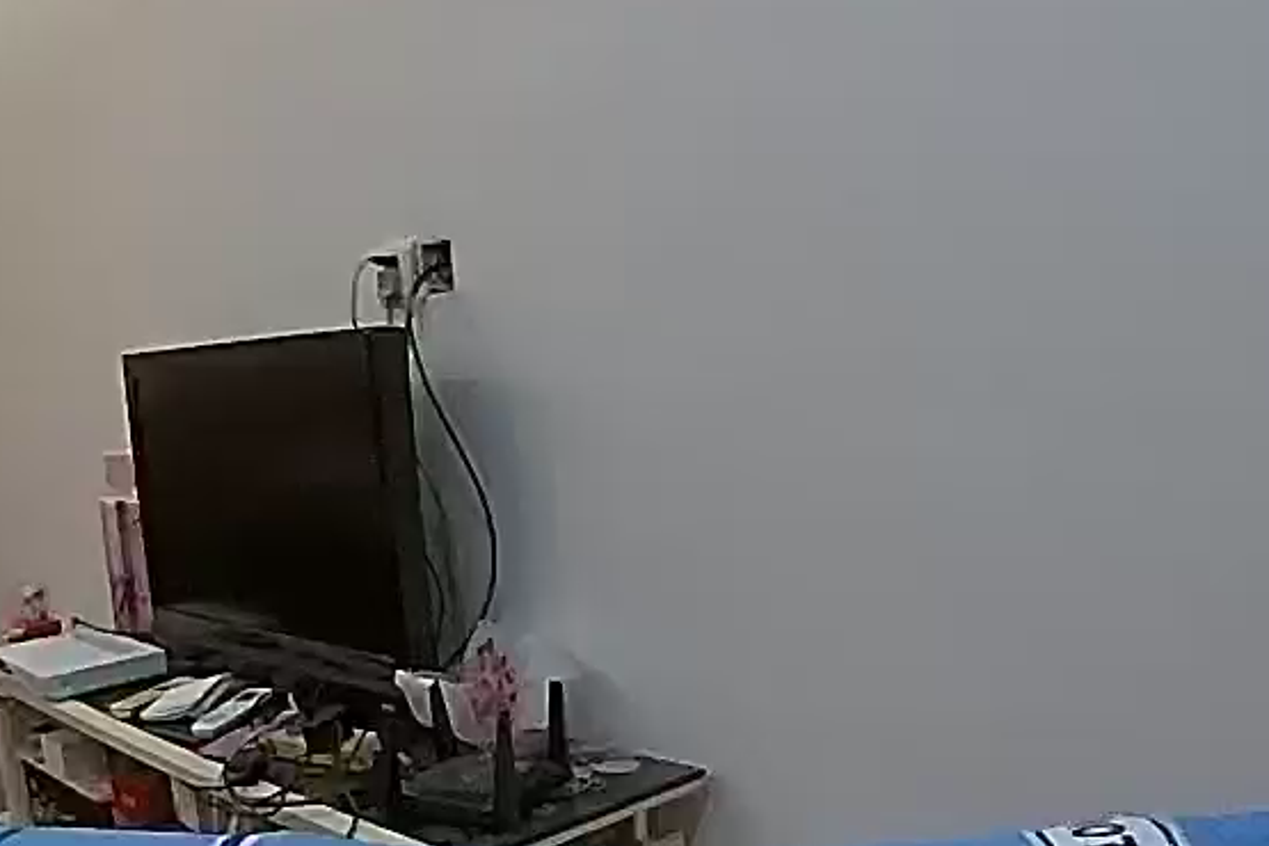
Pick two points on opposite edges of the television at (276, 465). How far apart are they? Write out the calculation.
Actual span ≈ 43.3 cm
Edges: (263, 339), (295, 637)
Span in the image = √((295 − 263)² + (637 − 339)²) = 300 px
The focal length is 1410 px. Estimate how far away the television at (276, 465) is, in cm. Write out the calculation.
Depth = focal length × actual span / span in the image = 1410 × 43.3 / 300 = 203.5 cm
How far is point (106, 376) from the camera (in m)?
2.622
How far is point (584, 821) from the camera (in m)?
1.518
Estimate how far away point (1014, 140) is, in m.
1.293
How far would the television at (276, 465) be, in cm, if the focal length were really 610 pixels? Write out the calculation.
Depth = focal length × actual span / span in the image = 610 × 43.3 / 300 = 88.0 cm
